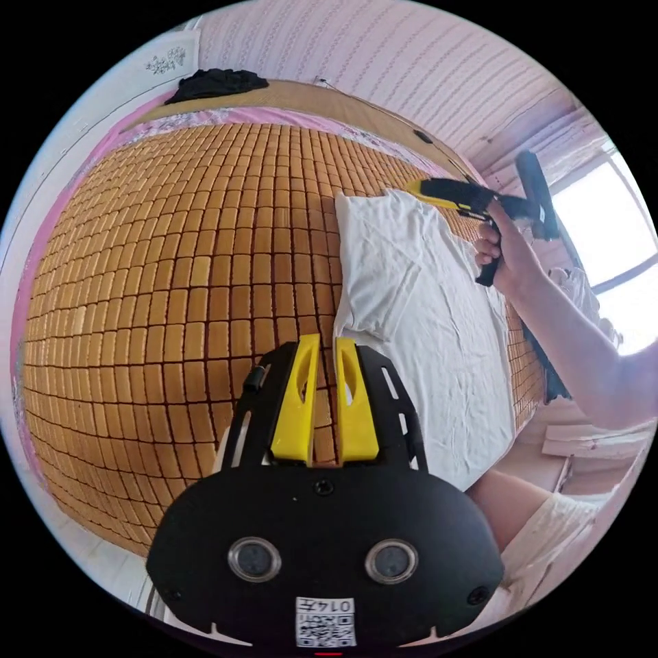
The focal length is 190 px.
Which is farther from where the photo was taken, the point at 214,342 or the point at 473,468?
the point at 473,468

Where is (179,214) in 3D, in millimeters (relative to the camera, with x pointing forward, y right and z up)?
(186, -214, 169)

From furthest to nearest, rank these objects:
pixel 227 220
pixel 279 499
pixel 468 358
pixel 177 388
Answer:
pixel 468 358, pixel 227 220, pixel 177 388, pixel 279 499

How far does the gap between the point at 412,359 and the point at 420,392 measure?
1.92 inches

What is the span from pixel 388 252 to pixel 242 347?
25.6cm

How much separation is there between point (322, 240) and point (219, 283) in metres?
0.147

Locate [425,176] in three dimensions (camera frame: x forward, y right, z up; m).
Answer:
(0.463, 0.304, 0.525)

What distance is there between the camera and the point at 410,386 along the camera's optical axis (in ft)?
0.815

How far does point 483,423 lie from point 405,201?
496 millimetres

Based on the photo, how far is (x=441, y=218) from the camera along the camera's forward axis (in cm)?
37.9

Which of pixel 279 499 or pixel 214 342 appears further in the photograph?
pixel 214 342

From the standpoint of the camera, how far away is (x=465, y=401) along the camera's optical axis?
11.35 inches

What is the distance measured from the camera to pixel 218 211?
0.680 ft

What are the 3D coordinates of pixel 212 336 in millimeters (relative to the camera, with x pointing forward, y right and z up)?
(180, -125, -1)

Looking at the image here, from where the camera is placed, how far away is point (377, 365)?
0.318 ft

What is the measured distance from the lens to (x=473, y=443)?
279mm

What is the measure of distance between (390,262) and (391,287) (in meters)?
0.045

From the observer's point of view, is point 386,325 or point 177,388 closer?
point 177,388

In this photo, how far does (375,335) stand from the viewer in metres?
0.245

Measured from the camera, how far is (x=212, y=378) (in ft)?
0.560

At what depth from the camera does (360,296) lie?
0.250 m

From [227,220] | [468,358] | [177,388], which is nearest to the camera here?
[177,388]

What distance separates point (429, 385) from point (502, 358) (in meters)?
0.296
